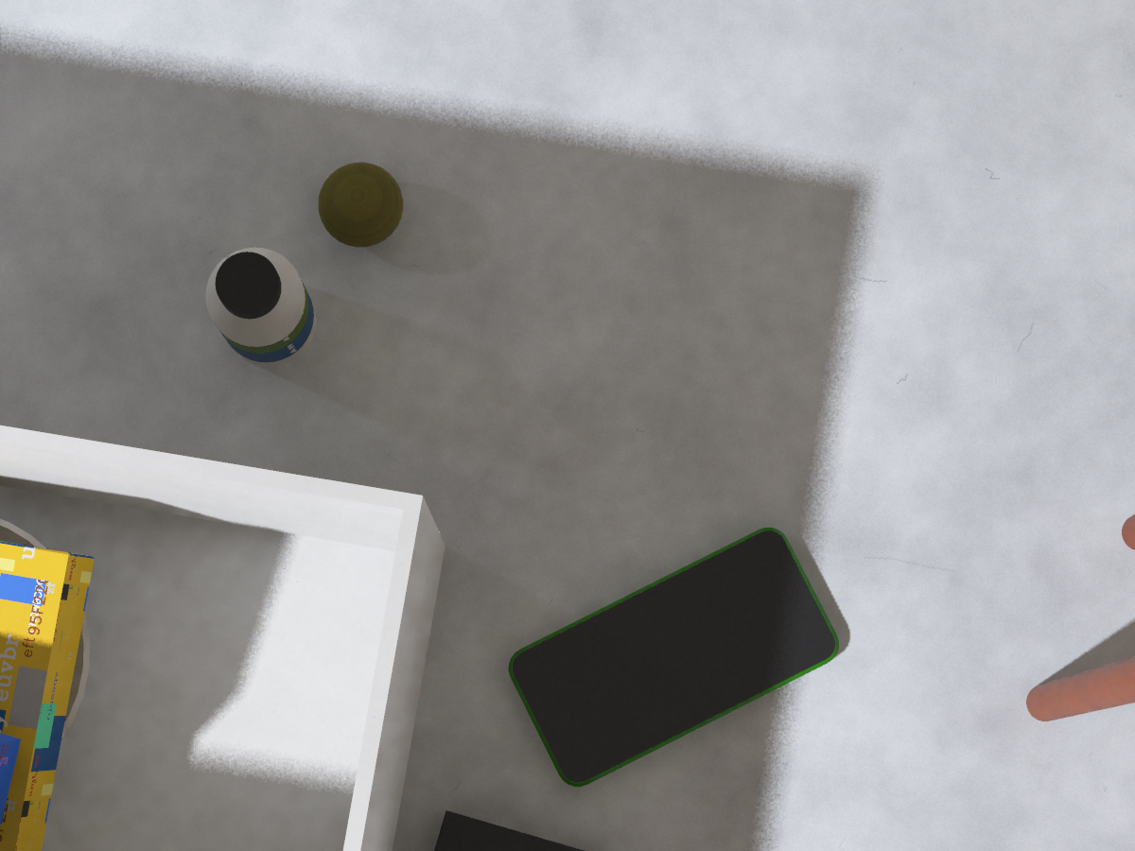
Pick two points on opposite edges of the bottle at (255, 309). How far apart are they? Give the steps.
Physical span ≈ 4.6 cm
Edges: (218, 328), (304, 286)
Apparent span = √((304 − 218)² + (328 − 286)²) = 96 px
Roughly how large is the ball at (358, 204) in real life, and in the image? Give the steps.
Physical span ≈ 4.2 cm
Edges: (318, 204), (402, 204)
Apparent span = 402 − 318 = 84 px
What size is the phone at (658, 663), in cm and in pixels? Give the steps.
Physical span ≈ 15.4 cm
Edges: (535, 726), (811, 587)
Apparent span = √((811 − 535)² + (726 − 587)²) = 309 px
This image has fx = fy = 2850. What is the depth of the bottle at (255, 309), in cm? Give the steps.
Distance from the camera = focal length × physical span ÷ apparent span = 2850 × 4.6 ÷ 96 = 136.6 cm
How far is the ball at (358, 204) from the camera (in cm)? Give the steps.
Distance from the camera = focal length × physical span ÷ apparent span = 2850 × 4.2 ÷ 84 = 142.5 cm
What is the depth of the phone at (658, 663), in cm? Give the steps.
Distance from the camera = focal length × physical span ÷ apparent span = 2850 × 15.4 ÷ 309 = 142.0 cm
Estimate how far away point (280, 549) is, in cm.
142.5
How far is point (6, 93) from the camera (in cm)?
146.1
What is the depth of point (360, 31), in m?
1.465
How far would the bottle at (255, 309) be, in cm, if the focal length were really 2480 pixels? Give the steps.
Distance from the camera = focal length × physical span ÷ apparent span = 2480 × 4.6 ÷ 96 = 118.8 cm
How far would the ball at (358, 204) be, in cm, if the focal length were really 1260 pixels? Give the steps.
Distance from the camera = focal length × physical span ÷ apparent span = 1260 × 4.2 ÷ 84 = 63.0 cm
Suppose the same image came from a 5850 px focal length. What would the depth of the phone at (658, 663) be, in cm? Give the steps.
Distance from the camera = focal length × physical span ÷ apparent span = 5850 × 15.4 ÷ 309 = 291.6 cm
